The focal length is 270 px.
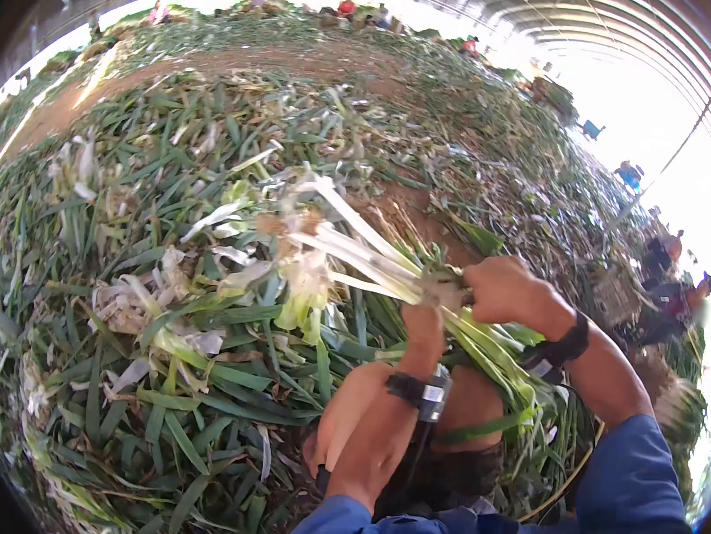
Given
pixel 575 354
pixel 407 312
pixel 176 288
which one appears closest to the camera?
pixel 575 354

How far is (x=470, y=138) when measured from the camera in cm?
218.1

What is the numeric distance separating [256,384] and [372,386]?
0.389 m

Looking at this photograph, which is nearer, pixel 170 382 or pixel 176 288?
pixel 170 382

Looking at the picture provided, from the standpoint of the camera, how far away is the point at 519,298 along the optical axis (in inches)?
11.11

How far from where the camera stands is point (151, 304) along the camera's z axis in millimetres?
542

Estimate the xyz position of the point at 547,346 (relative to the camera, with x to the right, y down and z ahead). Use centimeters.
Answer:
(23.0, 9.5, 26.0)

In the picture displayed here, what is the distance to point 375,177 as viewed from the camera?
4.716 ft

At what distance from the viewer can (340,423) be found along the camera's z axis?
40.3cm

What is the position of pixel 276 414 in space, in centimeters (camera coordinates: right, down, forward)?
(-23.2, 42.3, 68.3)

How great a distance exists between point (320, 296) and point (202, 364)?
348 millimetres

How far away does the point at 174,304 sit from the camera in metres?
0.574

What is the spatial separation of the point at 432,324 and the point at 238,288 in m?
0.415

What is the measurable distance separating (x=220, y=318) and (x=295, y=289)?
22.4cm

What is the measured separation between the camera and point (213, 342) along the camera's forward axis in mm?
591

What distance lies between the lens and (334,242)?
506mm

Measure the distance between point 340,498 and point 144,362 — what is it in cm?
57.1

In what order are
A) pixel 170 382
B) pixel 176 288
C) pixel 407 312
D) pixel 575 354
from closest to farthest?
1. pixel 575 354
2. pixel 407 312
3. pixel 170 382
4. pixel 176 288

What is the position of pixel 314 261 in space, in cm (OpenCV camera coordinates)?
(-8.4, -1.2, 55.0)

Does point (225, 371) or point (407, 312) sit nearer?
point (407, 312)

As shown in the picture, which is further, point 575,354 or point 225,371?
point 225,371

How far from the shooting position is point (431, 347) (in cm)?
40.1

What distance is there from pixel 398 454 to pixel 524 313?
0.266m
